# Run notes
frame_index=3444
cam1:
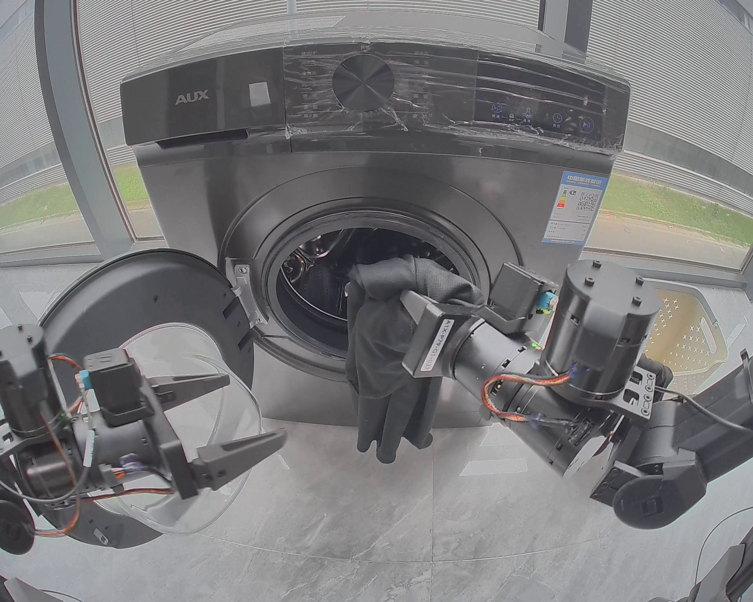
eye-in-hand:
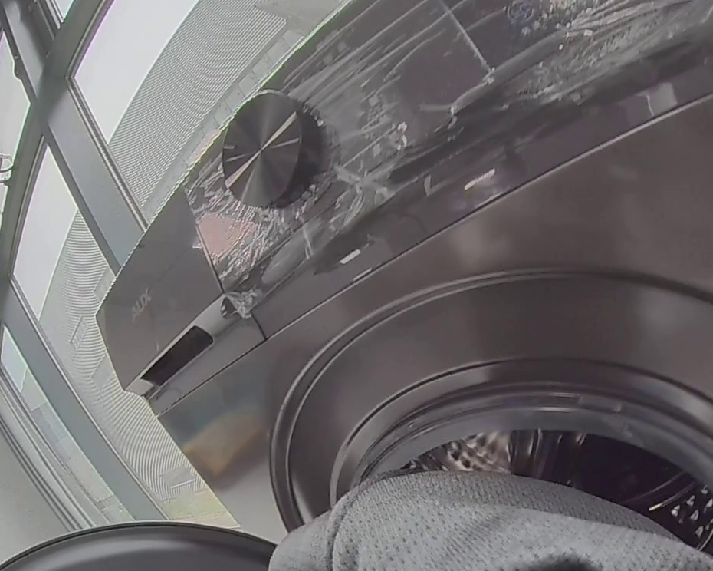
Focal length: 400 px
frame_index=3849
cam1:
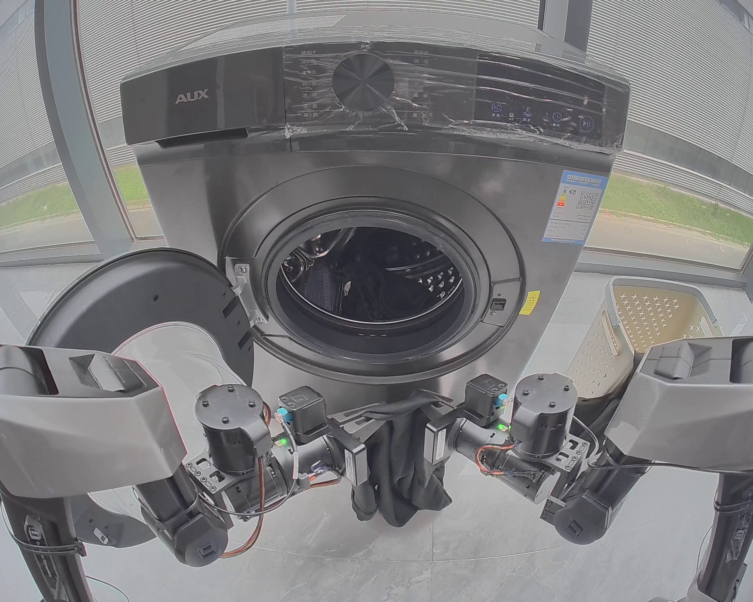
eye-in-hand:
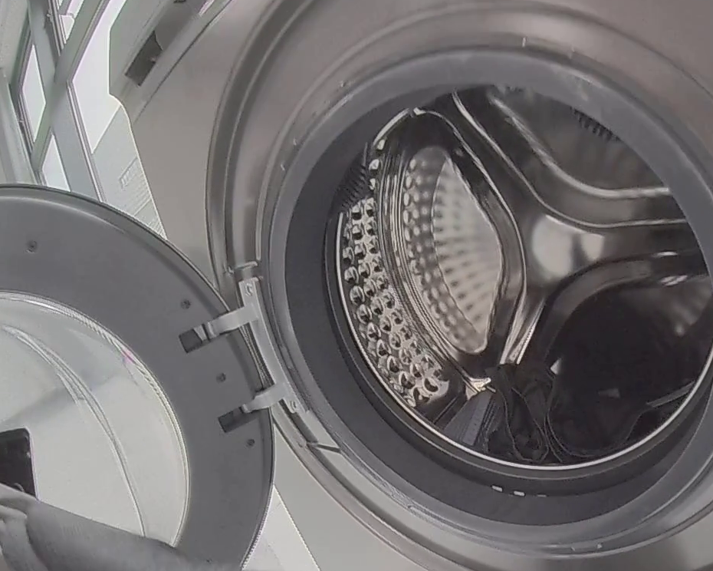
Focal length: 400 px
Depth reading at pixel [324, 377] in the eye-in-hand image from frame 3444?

0.25 meters

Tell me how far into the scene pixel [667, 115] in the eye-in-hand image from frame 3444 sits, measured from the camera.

0.13 meters

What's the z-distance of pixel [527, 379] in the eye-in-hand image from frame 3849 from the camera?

0.37 meters

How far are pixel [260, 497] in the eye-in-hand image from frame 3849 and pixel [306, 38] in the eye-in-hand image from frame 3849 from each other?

0.36 meters

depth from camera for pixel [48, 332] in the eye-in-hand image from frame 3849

0.26 meters

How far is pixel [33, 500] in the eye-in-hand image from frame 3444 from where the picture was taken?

2.42 meters

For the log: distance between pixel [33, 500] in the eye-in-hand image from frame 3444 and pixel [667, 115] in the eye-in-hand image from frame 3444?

3.97 meters

